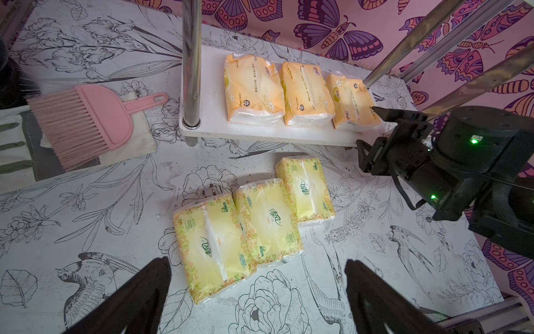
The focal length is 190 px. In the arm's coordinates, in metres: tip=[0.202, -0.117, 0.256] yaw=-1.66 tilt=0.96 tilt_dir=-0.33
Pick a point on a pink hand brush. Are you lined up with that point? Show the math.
Pink hand brush: pixel (84, 120)
Spot straight below the gripper: (212, 263)
Error right in the picture ≈ -0.226 m
Error up in the picture ≈ 0.200 m
Picture right, in the arm's axes = (cos(yaw), sin(yaw)) = (cos(-1.66), sin(-1.66)) = (-0.089, -0.996)
Picture up, in the arm's axes = (-sin(yaw), cos(yaw)) = (0.996, -0.089)
Move = error right × picture right + error up × picture up = -0.226 × (-0.089, -0.996) + 0.200 × (0.996, -0.089) = (0.219, 0.207) m
New position = tip + move = (0.202, -0.117) + (0.219, 0.207) = (0.421, 0.090) m
Length of the move = √(0.219² + 0.207²) = 0.301 m
Lined up (within 0.02 m)? 0.301 ≥ 0.02, so no
